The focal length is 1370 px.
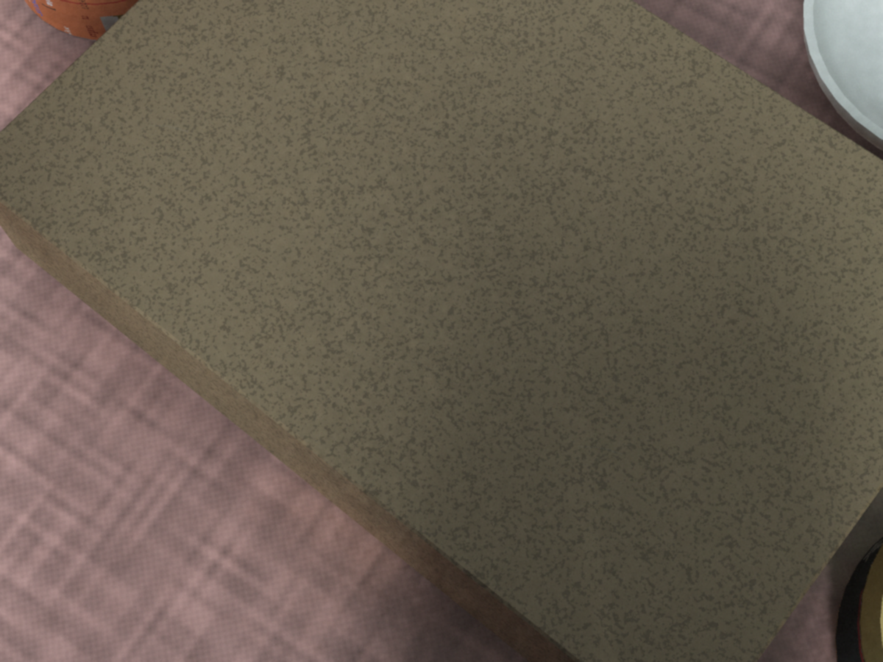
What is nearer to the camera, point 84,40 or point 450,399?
point 450,399

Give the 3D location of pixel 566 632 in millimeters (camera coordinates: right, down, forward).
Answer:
(30, 74, 335)

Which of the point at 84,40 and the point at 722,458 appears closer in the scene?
the point at 722,458

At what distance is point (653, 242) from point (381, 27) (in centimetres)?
10.3

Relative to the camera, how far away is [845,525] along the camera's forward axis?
1.126 feet

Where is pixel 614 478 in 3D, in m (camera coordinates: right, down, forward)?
(0.044, 0.038, 0.349)

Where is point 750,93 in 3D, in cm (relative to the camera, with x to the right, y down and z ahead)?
(8.8, -6.8, 39.1)

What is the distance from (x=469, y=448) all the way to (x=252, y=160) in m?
0.104

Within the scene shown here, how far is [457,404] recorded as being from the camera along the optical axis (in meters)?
0.358

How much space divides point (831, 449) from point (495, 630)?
0.104m

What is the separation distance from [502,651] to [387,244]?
0.119 meters

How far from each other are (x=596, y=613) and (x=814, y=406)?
0.260 ft

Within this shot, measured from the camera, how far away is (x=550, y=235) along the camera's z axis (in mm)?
375

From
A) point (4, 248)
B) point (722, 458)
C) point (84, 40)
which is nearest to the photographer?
point (722, 458)

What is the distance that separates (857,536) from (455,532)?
0.127 m

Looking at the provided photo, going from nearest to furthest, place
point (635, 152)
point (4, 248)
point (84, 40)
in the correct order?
point (635, 152), point (4, 248), point (84, 40)

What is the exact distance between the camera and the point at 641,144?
15.17 inches

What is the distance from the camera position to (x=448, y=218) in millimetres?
378

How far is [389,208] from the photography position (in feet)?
1.245

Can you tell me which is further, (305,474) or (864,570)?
(305,474)

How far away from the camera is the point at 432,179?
383mm

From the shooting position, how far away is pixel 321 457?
354mm

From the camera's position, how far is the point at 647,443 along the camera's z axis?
0.353m
